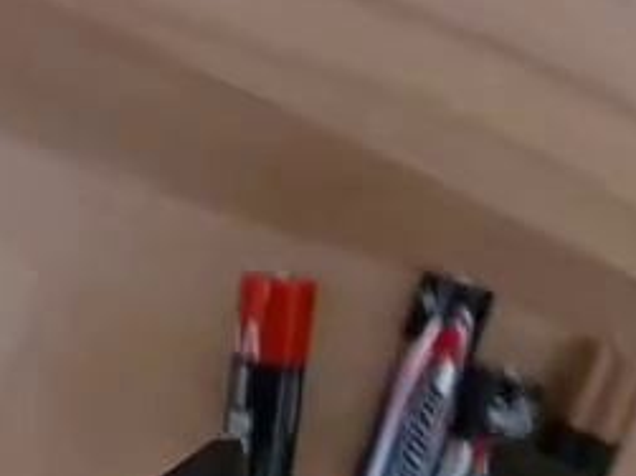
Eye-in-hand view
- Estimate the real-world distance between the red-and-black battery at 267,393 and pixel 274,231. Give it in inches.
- Approximately 1.2 in.
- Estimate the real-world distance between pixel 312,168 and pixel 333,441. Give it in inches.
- Approximately 2.1 in.
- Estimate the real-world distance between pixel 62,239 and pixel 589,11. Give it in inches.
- Approximately 4.1 in.
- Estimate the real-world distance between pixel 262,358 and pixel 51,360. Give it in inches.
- Approximately 1.7 in.
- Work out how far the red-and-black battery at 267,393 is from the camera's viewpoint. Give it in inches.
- Approximately 5.8 in.
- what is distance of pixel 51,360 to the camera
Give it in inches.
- Approximately 6.1 in.
